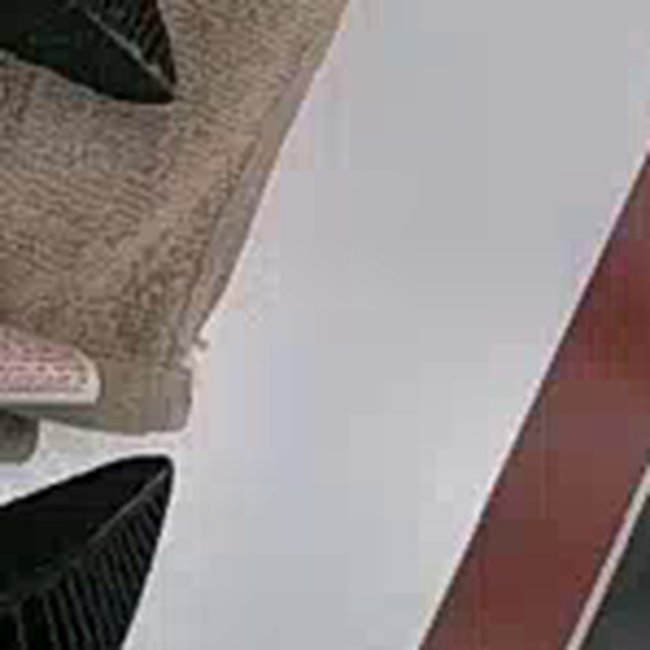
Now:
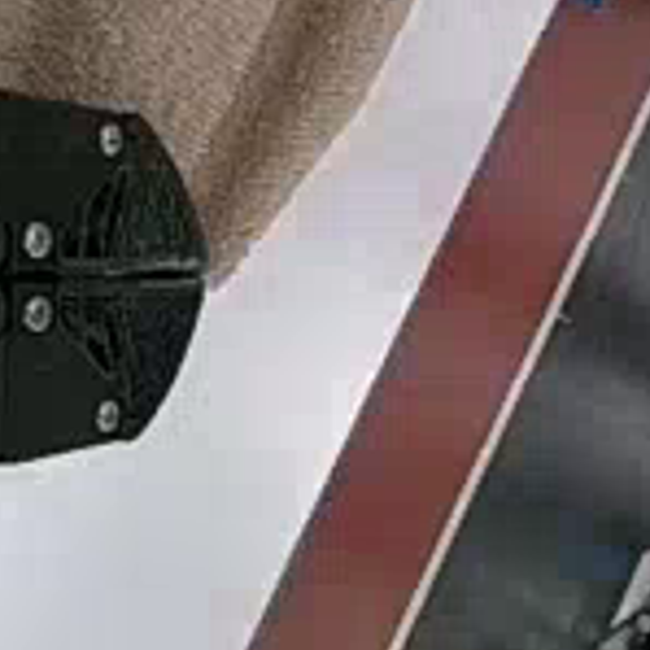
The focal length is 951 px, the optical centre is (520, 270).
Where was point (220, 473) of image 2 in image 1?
[294, 622]
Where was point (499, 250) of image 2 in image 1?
[637, 314]
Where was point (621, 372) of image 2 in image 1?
out of view
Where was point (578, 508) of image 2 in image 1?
out of view
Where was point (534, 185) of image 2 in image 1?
out of view
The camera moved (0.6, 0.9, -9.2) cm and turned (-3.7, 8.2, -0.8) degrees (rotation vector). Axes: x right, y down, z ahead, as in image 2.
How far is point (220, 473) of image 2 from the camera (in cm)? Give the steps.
In image 1: (294, 622)
Lens distortion: small
Corrected for the turn = (294, 622) rotated by (3.7, -8.2, 0.8) degrees = (146, 564)
Disparity in y = 564 - 473 = 91 px
Pixels from centre = 564 - 270 = 294 px
Depth = (focal length * move down - pixels from centre * move ahead) / disparity = (951 * 0.9 - 294 * (-9.2)) / 91 = (855.9 - (-2704.8)) / 91 = 3560.7 / 91 = 39.1 cm
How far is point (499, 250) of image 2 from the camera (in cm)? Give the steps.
In image 1: (637, 314)
Lens distortion: small
Corrected for the turn = (637, 314) rotated by (3.7, -8.2, 0.8) degrees = (500, 253)
Disparity in y = 253 - 250 = 3 px, too small to triangulate
Estimated depth: about 258.9 cm
